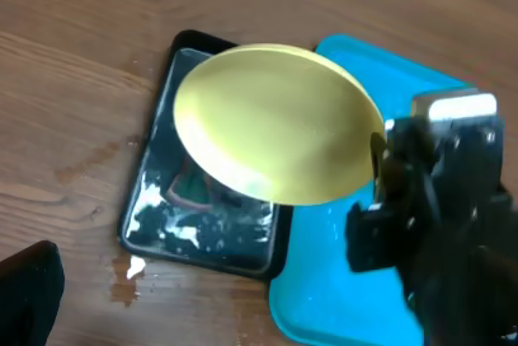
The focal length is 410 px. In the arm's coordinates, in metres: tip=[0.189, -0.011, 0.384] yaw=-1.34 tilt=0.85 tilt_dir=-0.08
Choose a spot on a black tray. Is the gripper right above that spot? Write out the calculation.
Black tray: pixel (192, 224)
Spot straight below the gripper: (141, 261)
Gap right in the image ≈ 0.051 m
Gap up in the image ≈ 0.041 m
Image right, in the arm's axes = (cos(yaw), sin(yaw)) = (cos(-1.34), sin(-1.34)) = (0.229, -0.973)
Image up, in the arm's axes = (-sin(yaw), cos(yaw)) = (0.973, 0.229)
Move = gap right × image right + gap up × image up = 0.051 × (0.229, -0.973) + 0.041 × (0.973, 0.229) = (0.052, -0.040) m
New position = tip + move = (0.189, -0.011) + (0.052, -0.040) = (0.241, -0.051) m
Distance to move = √(0.052² + (-0.040)²) = 0.066 m
Lined up (within 0.02 m)? 0.066 ≥ 0.02, so no
